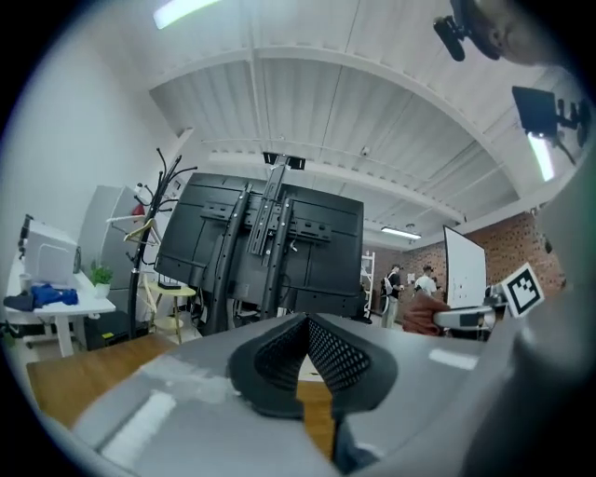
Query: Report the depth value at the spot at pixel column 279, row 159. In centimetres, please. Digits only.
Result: 71.3
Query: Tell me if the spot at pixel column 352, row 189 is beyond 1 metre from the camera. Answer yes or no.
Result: yes
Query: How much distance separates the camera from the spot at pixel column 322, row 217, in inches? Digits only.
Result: 29.6
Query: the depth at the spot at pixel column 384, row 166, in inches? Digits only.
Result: 68.8
